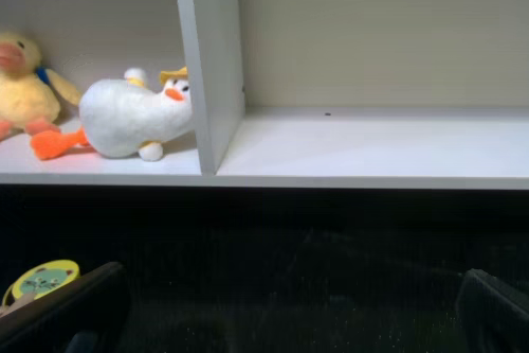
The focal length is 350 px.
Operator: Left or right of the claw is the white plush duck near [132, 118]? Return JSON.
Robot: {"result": "left"}
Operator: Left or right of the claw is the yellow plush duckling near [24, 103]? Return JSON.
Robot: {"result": "left"}
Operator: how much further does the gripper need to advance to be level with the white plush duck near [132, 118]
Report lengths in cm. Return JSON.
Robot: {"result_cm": 23.4}
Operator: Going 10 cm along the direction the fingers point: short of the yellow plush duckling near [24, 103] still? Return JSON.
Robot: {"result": true}
